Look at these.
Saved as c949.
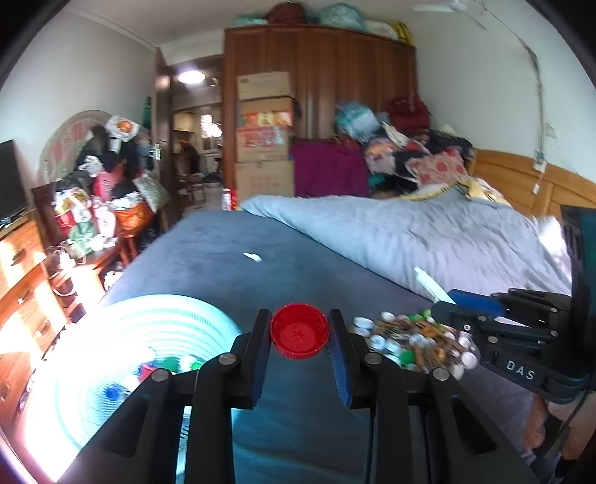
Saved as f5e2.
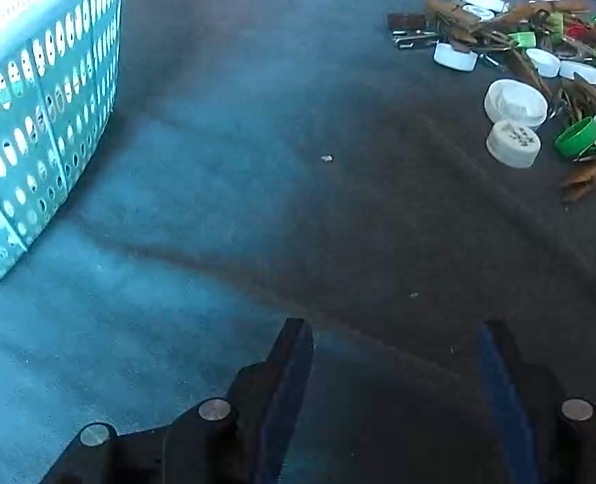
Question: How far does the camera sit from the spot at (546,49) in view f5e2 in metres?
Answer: 0.27 m.

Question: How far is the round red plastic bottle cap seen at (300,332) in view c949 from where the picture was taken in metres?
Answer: 0.11 m.

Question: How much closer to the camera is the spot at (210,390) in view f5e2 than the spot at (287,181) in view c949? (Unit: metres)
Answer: 1.48 m.

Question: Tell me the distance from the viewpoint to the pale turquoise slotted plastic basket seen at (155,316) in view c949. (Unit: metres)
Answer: 0.37 m.

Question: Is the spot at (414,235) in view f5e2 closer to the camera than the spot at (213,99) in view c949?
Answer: Yes.

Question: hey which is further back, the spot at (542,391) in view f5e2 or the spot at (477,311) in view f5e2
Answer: The spot at (477,311) in view f5e2.

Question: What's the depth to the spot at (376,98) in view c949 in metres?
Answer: 1.74 m.

